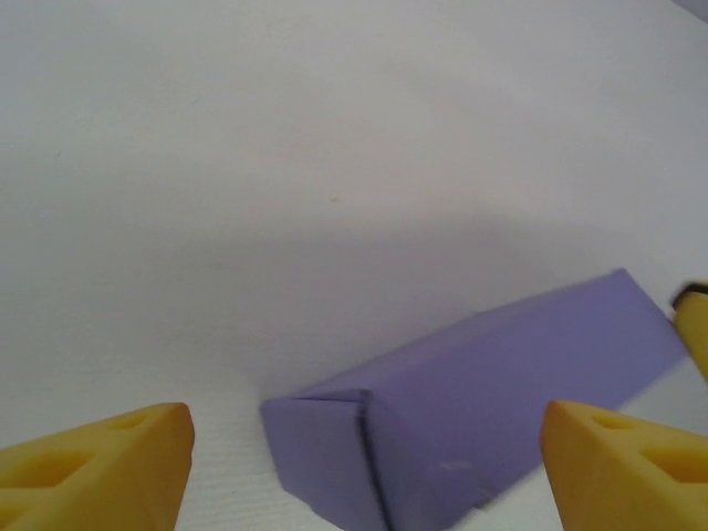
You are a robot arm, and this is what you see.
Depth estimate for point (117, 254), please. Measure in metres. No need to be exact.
0.20 metres
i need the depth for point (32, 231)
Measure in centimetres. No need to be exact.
18 centimetres
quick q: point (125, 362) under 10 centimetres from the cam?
Nope
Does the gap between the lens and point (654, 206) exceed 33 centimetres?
Yep
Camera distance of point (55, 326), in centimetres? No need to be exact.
18 centimetres
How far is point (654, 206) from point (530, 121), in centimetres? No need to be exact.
17 centimetres
